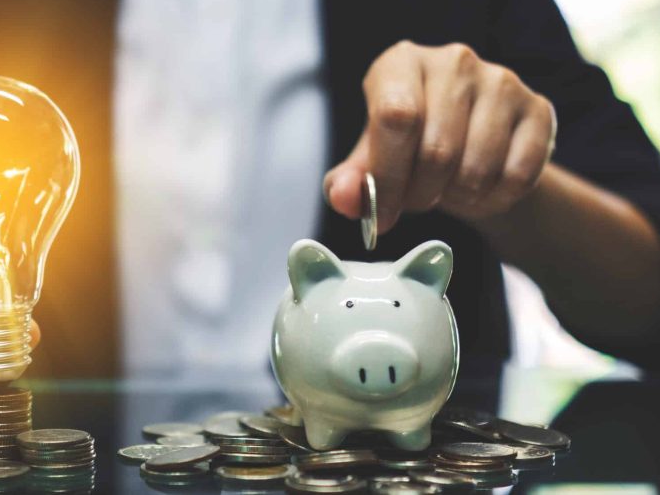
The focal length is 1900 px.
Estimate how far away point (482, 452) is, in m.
0.62
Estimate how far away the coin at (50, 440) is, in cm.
62.7
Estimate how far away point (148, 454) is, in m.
0.64
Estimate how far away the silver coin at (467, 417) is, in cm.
67.8
